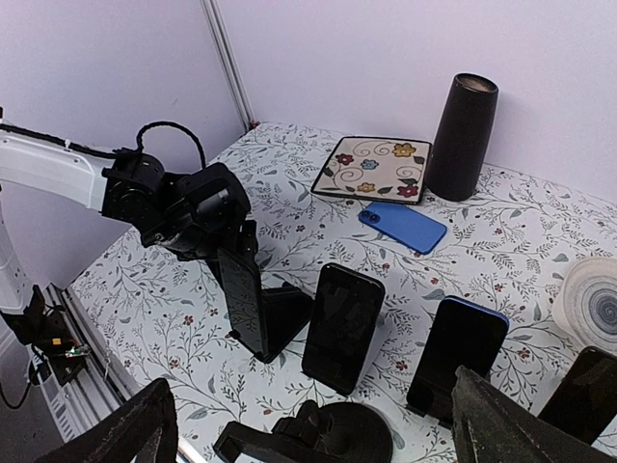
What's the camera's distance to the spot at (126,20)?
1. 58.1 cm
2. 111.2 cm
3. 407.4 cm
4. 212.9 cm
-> 1.
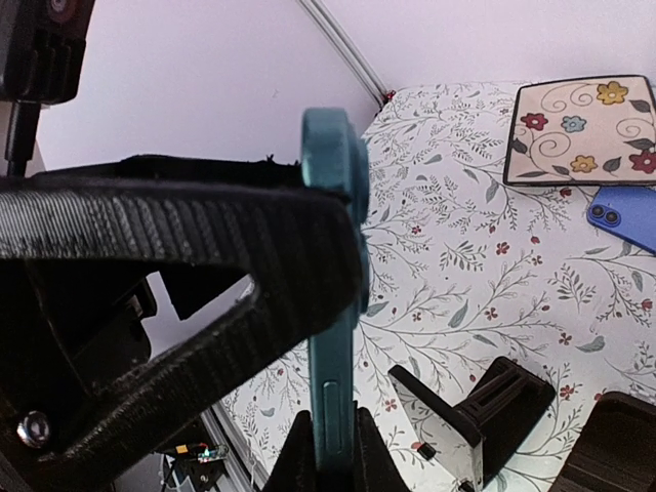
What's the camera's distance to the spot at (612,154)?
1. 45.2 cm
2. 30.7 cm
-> 2.
